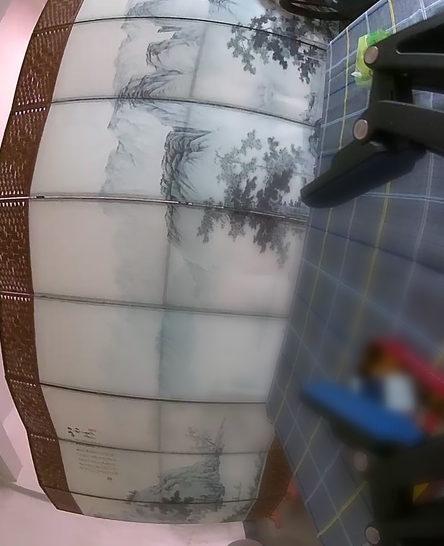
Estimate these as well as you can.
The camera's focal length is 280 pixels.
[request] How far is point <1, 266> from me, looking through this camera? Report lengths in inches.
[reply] About 45.1 inches
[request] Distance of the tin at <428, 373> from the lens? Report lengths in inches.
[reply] About 11.0 inches
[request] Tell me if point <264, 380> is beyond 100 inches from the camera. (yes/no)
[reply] No
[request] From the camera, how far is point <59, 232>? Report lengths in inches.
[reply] About 45.1 inches
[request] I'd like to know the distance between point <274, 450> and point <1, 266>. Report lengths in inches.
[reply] About 78.6 inches
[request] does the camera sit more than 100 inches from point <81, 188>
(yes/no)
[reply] No
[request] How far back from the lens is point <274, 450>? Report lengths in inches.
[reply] About 62.7 inches
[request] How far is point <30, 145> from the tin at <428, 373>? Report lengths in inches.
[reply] About 63.5 inches
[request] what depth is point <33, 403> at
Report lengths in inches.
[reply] About 50.9 inches
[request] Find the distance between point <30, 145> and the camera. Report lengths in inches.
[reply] About 41.0 inches
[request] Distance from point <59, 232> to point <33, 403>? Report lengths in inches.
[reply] About 41.5 inches
